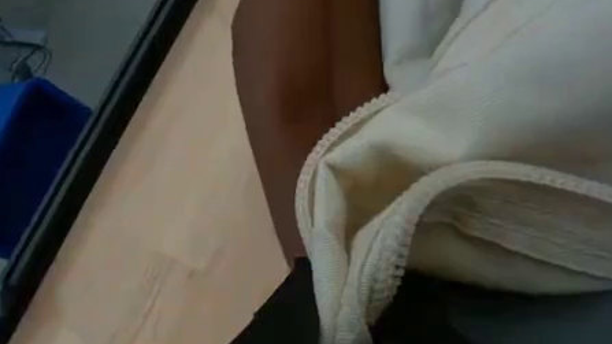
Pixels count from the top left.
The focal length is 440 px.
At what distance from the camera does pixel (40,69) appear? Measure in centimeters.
About 221.1 centimeters from the camera.
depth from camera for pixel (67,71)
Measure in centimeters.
Approximately 211.0 centimeters.
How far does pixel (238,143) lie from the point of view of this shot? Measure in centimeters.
Pixel (238,143) sits about 30.3 centimeters away.
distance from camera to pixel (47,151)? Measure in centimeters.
The camera is 115.9 centimeters from pixel (47,151).
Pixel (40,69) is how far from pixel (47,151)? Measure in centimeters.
About 132.6 centimeters apart.
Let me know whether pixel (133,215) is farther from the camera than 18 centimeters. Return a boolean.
true
